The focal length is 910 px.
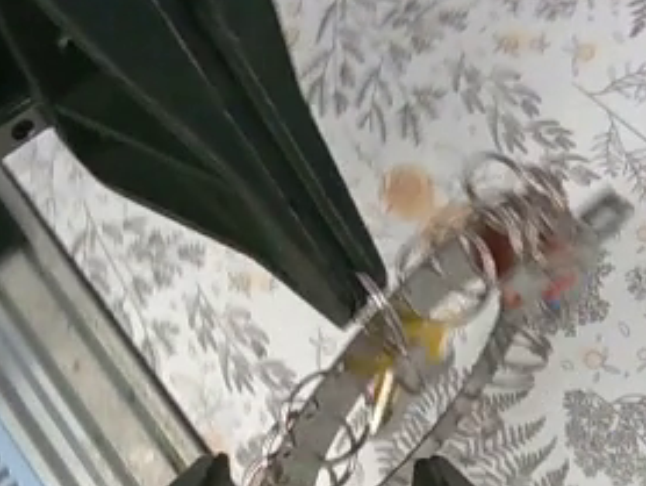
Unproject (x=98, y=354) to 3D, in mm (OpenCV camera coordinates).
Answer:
(-133, 67, 539)

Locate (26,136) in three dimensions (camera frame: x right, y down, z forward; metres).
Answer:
(-0.071, -0.025, 0.224)

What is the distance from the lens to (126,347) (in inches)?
21.12

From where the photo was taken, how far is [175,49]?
0.570 ft

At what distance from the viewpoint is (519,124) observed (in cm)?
51.6

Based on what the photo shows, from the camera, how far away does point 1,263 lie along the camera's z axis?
22.30 inches

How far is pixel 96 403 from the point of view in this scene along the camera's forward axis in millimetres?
532

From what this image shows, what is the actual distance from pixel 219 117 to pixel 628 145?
0.37m

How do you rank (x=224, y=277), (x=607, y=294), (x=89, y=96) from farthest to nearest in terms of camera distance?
(x=224, y=277) > (x=607, y=294) > (x=89, y=96)

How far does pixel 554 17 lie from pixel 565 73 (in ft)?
0.11

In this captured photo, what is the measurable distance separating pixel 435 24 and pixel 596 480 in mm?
271

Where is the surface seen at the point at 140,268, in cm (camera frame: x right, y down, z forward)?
(-10.9, 1.6, 54.6)

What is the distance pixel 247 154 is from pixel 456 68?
37.1cm

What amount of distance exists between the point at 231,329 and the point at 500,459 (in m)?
0.17

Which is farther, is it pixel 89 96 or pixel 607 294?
pixel 607 294

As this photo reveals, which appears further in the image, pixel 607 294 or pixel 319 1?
pixel 319 1

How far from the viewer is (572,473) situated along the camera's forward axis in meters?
0.47

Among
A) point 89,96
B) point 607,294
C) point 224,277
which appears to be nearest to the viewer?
point 89,96

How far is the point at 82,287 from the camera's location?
0.55m

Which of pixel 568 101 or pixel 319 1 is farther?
pixel 319 1

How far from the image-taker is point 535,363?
1.583 feet

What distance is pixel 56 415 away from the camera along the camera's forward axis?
53.6 cm

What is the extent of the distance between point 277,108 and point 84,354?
1.294 ft
